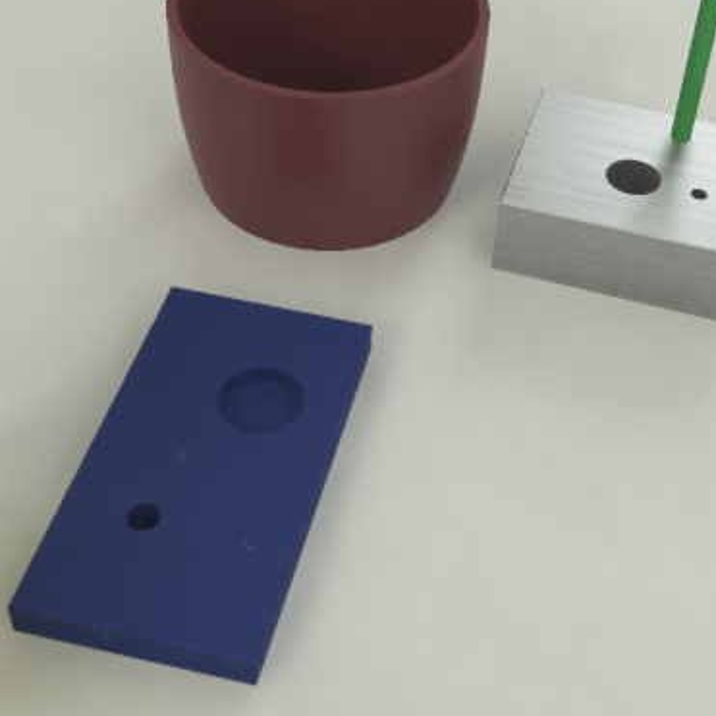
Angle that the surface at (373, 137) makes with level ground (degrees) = 89
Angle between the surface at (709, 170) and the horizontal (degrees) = 0
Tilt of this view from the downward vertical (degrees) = 43
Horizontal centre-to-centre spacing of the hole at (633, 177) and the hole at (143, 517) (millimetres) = 167
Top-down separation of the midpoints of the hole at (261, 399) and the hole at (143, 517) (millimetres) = 44
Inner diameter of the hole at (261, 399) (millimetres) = 22
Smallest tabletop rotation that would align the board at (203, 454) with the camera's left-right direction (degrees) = 76
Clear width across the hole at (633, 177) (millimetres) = 16
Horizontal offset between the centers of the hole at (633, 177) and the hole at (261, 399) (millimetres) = 125
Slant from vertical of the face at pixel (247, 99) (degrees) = 0
